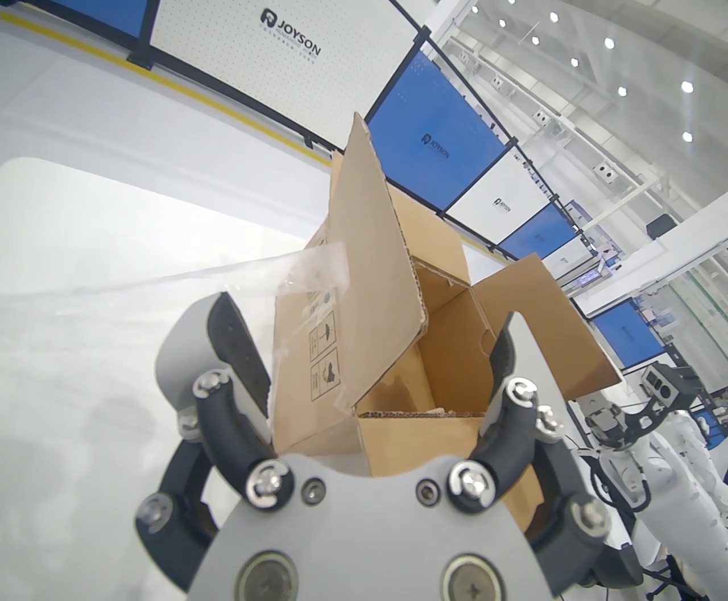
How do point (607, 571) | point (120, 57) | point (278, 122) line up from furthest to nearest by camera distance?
point (278, 122) → point (120, 57) → point (607, 571)

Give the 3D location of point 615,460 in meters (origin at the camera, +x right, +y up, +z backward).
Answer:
(0.392, -0.257, -0.404)

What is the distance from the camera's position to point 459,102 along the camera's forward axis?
2.311 m

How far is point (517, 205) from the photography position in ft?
11.426

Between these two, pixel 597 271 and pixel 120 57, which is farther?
pixel 597 271

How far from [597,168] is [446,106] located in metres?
4.737

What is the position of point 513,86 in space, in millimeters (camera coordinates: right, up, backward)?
(2548, 3837, -4630)

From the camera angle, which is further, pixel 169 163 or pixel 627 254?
pixel 627 254

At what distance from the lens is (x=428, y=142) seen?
8.399ft

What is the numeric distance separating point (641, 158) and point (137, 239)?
24.978ft

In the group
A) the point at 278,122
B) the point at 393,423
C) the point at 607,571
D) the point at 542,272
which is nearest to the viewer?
the point at 393,423

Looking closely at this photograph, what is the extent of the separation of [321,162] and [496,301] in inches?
87.72

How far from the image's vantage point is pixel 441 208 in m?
3.264

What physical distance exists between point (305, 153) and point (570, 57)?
620.6cm

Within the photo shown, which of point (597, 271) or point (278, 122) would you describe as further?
point (597, 271)

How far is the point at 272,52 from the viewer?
1712 mm

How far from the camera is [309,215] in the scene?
174.0cm

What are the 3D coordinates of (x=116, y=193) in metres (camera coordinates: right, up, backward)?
(-0.340, 0.144, -0.342)

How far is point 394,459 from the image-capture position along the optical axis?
19.0 cm

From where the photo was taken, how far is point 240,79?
1.786 meters

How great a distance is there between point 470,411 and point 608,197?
703.8cm

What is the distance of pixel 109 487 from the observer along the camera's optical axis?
0.666ft

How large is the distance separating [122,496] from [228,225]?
0.365 meters
